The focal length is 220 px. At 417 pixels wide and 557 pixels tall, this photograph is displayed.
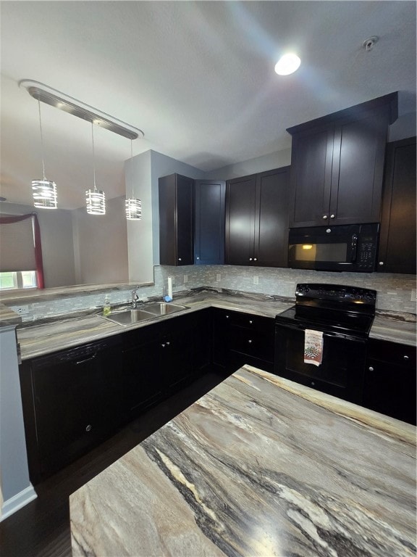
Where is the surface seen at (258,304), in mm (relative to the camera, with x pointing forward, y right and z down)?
(2740, 617, 315)

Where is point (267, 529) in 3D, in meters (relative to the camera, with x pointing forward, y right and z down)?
(0.49, 0.13, 0.55)

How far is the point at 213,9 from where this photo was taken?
1.10 meters

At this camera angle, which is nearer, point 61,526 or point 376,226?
point 61,526

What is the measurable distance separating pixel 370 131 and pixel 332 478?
229 centimetres

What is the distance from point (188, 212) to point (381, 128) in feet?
6.24

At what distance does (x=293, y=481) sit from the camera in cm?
60

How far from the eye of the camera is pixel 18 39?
4.05 feet

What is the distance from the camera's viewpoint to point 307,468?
2.08ft

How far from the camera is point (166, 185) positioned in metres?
2.63

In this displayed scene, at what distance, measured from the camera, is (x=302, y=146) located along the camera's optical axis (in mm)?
2115

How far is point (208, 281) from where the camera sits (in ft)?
11.5

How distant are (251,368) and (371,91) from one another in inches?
83.6

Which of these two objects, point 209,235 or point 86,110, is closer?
point 86,110

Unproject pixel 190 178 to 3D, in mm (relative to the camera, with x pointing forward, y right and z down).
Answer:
(2684, -222, -1195)

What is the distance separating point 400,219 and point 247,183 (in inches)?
59.7

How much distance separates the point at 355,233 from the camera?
192cm

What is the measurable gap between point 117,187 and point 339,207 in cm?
368

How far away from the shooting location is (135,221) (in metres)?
2.92

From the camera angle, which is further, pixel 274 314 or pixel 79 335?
pixel 274 314

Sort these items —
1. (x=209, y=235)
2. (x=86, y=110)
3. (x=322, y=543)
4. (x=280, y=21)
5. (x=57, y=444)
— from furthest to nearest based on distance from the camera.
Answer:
(x=209, y=235) > (x=86, y=110) > (x=57, y=444) > (x=280, y=21) > (x=322, y=543)

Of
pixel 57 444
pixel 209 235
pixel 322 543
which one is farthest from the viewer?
pixel 209 235

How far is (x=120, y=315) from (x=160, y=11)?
2.24 m
